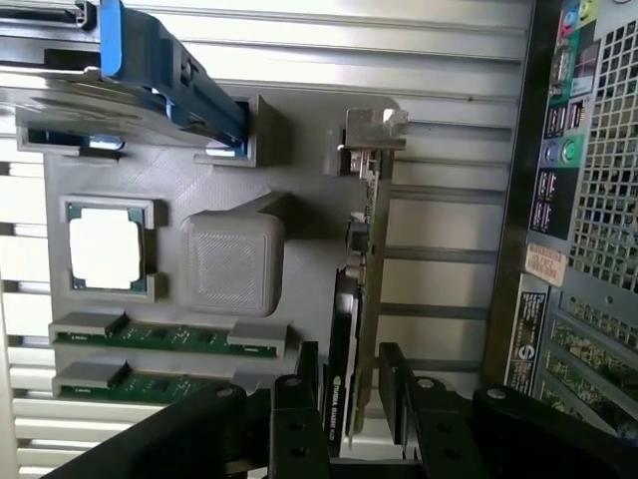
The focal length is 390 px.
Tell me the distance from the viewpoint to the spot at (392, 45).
Approx. 23.6 cm.
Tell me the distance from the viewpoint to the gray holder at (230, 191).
Approx. 24.2 cm.
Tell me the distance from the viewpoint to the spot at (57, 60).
Approx. 9.0 cm.
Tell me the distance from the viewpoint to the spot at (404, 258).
Approx. 26.0 cm.
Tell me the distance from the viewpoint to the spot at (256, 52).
Approx. 23.8 cm.
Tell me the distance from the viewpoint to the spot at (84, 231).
Approx. 23.2 cm.
